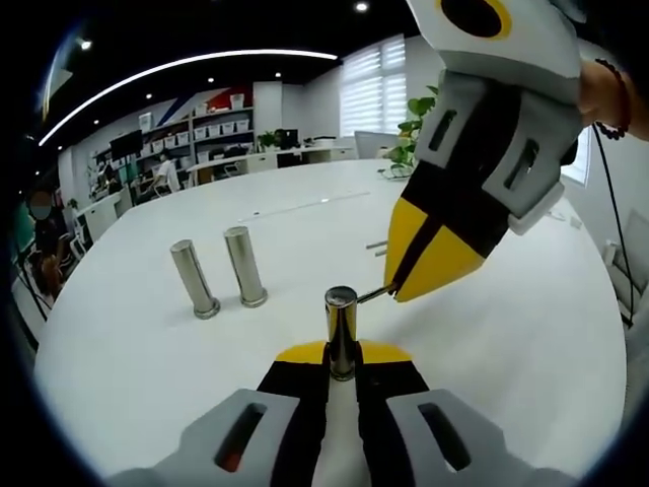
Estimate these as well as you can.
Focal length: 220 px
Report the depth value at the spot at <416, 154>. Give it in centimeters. Roughly 9.9 cm.
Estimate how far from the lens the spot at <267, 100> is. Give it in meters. Roughly 4.311 m.
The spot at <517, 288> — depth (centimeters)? Roughly 16.8 cm.
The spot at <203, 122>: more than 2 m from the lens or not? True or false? True.
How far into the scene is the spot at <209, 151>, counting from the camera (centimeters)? Roughly 403.8 cm.
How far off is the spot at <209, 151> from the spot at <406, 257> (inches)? Roughly 214.3 in.
